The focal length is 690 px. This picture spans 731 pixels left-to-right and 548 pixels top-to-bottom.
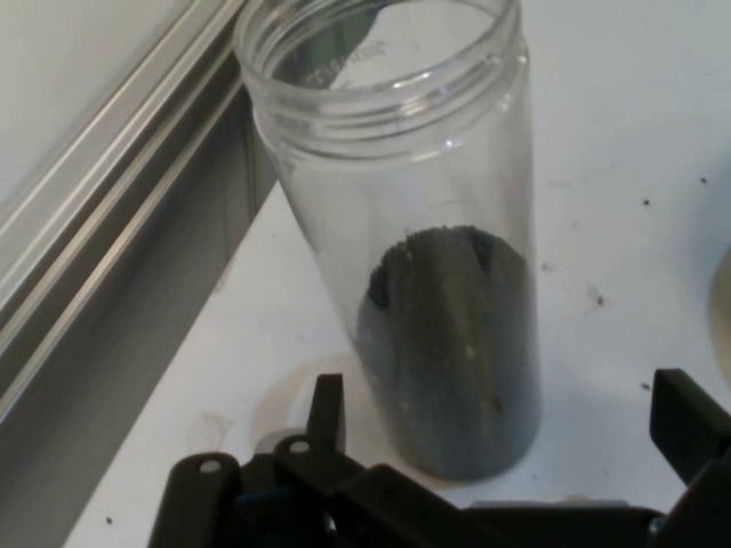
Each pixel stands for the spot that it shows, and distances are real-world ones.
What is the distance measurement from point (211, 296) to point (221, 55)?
26.8 cm

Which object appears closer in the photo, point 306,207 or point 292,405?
point 306,207

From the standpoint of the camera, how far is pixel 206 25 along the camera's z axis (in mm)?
552

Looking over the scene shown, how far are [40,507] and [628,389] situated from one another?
40.8 centimetres

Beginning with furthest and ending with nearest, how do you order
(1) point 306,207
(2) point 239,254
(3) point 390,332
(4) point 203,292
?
(4) point 203,292
(2) point 239,254
(3) point 390,332
(1) point 306,207

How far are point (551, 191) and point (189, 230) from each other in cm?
38.7

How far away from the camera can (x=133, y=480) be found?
0.298m

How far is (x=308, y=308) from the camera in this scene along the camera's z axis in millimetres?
336

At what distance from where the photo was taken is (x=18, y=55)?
0.469 metres

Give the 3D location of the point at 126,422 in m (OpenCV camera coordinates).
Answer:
(-0.200, 0.125, 0.580)

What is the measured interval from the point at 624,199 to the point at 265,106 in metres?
0.236

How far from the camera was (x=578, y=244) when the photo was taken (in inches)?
12.73

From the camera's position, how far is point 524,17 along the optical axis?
449mm

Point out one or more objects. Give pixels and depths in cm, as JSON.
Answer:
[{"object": "jar", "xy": [423, 252], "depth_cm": 16.9}]

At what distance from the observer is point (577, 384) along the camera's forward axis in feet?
0.914

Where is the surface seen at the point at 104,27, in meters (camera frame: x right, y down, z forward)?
(-0.200, -0.188, 0.534)

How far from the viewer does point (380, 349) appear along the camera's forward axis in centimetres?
20.5

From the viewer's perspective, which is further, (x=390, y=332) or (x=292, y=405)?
(x=292, y=405)
